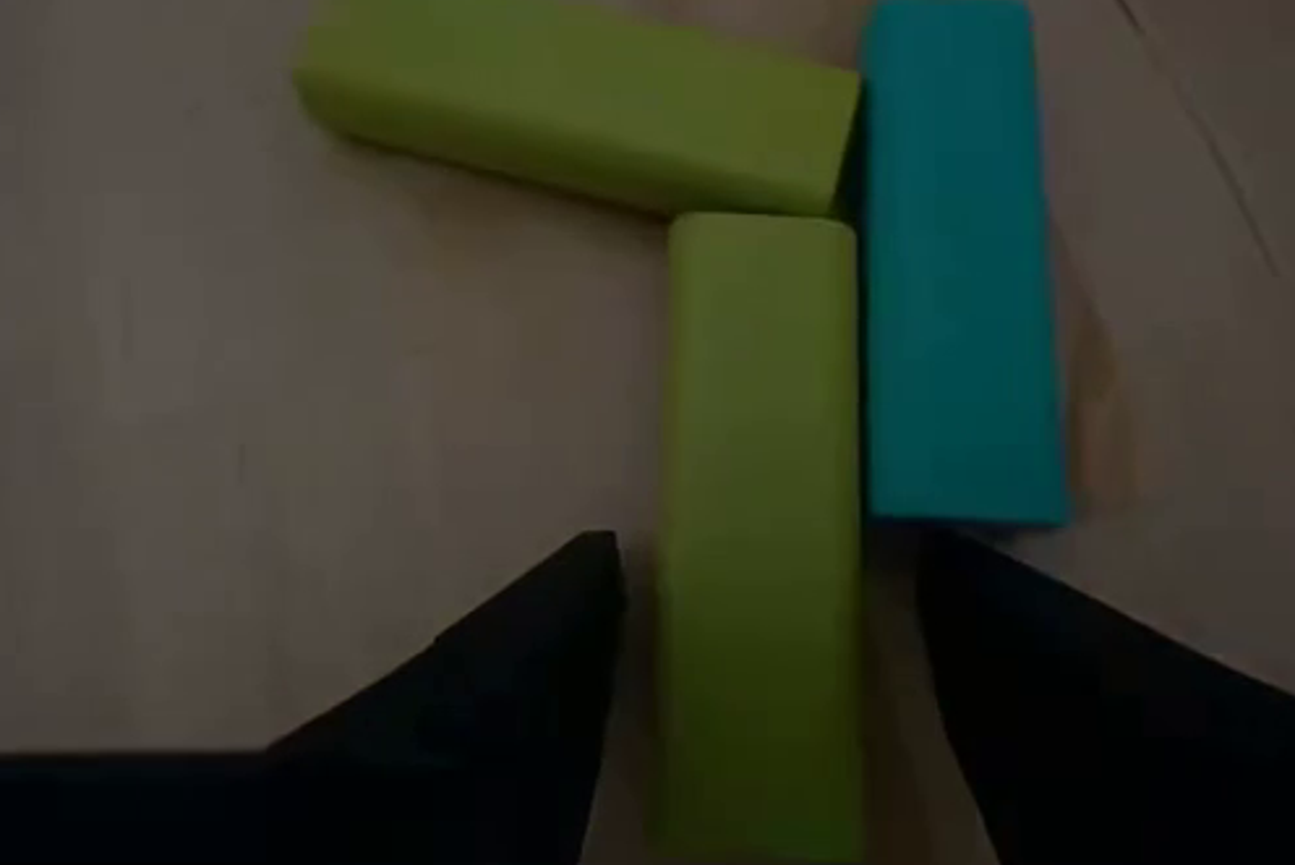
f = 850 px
Q1. How far does the block seen at [494, 77] extend at its longest?
A1. I'd guess 76 mm.

Q2. Could you estimate how far the block seen at [494, 77] is from the camera?
A2. It's roughly 115 mm from the lens.

Q3. Can you tell whether the block seen at [494, 77] is broader than 40 mm? Return a boolean.
A3. False

